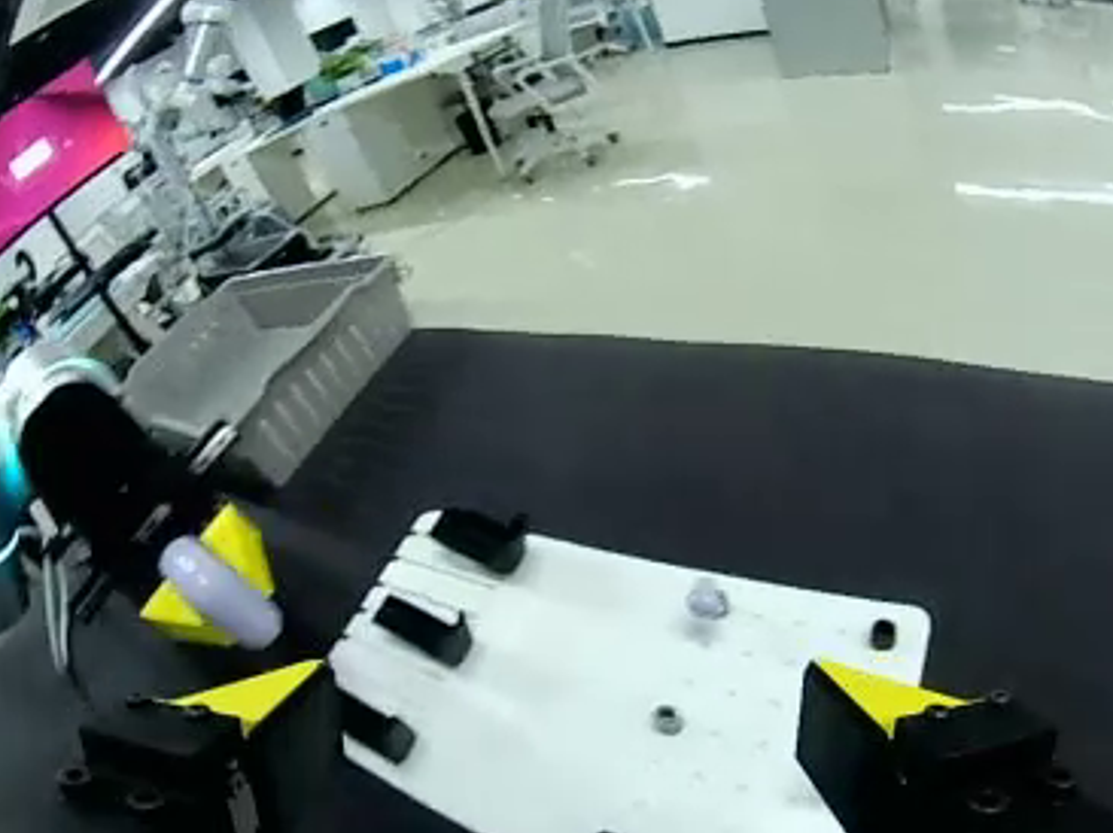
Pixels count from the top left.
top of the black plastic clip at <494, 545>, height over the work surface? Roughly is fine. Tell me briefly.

Its top is 3 centimeters up.

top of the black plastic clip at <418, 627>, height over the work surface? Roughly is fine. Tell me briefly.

It reaches 3 centimeters.

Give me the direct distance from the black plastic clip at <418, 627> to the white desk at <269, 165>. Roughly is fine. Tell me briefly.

Somewhere around 446 centimeters.

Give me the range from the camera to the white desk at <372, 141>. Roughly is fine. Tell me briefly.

339 centimeters.

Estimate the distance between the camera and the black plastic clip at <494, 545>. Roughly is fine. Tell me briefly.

Roughly 33 centimeters from the viewpoint.

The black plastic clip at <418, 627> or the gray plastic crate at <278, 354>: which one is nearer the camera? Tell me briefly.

The black plastic clip is nearer.

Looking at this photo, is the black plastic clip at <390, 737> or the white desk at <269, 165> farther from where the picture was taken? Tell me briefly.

That's the white desk.

